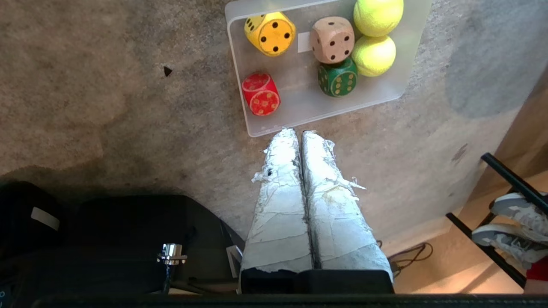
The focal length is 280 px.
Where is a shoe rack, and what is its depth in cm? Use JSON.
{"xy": [515, 181], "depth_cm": 82.2}
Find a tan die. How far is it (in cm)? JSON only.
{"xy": [332, 40], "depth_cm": 37.5}
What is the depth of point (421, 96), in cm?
59.7
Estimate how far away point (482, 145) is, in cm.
85.2
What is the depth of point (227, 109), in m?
0.468
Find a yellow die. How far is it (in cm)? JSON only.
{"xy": [270, 34], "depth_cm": 34.2}
